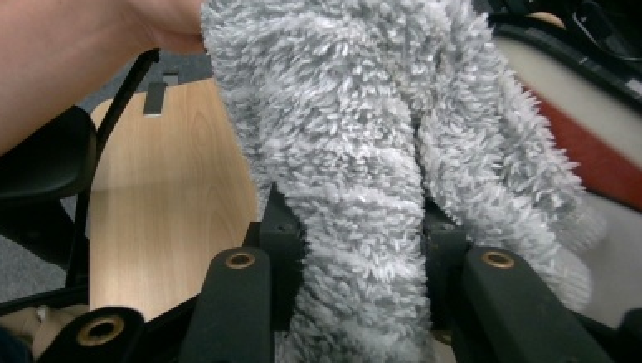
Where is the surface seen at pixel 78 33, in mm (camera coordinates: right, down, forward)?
(-142, -87, 209)

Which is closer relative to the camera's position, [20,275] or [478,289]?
[478,289]

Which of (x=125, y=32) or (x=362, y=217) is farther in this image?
(x=125, y=32)

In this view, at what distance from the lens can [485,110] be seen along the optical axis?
3.26 inches

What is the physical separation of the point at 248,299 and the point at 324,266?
0.83 inches

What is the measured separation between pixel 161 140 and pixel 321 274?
1.236ft

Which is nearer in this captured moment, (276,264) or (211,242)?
(276,264)

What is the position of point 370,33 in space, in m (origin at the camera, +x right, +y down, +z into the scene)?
(0.010, -0.031, 0.076)

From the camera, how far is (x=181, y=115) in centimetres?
41.6

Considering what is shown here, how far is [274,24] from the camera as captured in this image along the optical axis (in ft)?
0.25

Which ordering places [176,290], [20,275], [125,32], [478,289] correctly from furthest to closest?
[20,275] > [176,290] > [125,32] > [478,289]

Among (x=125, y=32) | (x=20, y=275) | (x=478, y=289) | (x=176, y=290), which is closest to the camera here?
(x=478, y=289)

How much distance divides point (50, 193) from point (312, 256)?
27.9cm

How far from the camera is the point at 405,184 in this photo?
78 millimetres

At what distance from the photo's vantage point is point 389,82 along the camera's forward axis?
0.256 feet

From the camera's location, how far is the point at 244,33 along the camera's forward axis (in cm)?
7.9

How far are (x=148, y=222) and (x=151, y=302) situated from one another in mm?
79

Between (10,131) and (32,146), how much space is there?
4.1cm

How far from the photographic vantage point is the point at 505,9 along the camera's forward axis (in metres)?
1.36

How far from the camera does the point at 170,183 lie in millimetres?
380

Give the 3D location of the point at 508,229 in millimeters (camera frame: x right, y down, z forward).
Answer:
(43, 11, 83)

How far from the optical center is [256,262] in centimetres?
7.1

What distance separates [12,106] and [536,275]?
0.29 meters
